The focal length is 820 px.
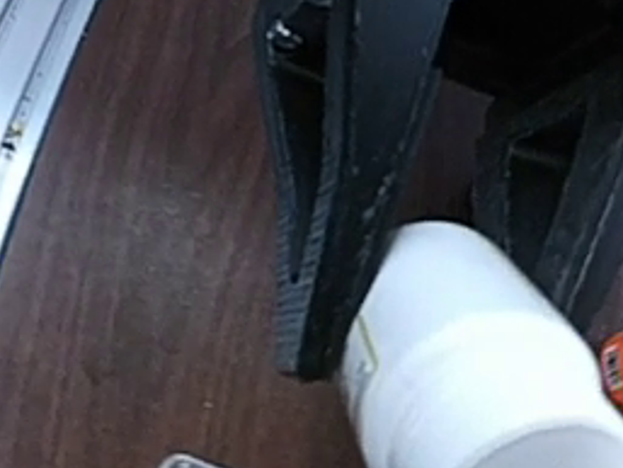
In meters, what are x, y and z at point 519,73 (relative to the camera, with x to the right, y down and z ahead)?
(0.044, -0.033, 0.167)

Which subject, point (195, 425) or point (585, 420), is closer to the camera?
point (585, 420)

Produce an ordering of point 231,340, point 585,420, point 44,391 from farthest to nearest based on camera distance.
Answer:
point 231,340 → point 44,391 → point 585,420

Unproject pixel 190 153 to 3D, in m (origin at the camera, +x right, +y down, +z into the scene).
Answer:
(-0.067, -0.043, 0.450)

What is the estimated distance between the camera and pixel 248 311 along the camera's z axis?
1.405 ft

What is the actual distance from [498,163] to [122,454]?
10.47 inches

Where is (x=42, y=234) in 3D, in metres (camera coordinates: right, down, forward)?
(-0.134, 0.002, 0.395)

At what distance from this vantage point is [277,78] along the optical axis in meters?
0.151

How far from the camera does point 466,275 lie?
11.3 cm

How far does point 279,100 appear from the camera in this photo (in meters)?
0.150

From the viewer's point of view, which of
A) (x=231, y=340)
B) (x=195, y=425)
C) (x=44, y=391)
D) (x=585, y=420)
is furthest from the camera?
(x=231, y=340)

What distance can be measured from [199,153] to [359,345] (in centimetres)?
35.1

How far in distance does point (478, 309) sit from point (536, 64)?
7.7 cm

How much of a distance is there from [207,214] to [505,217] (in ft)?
0.977

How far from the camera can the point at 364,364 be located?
11.0cm

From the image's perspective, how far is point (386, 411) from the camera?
0.100m

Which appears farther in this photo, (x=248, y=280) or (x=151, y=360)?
(x=248, y=280)

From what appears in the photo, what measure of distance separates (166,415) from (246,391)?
0.145ft

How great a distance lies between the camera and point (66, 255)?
0.397 meters

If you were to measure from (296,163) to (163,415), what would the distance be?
0.272m

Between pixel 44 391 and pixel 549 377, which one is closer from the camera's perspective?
pixel 549 377

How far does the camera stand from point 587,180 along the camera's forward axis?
5.13 inches

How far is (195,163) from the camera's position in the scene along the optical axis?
45.0cm
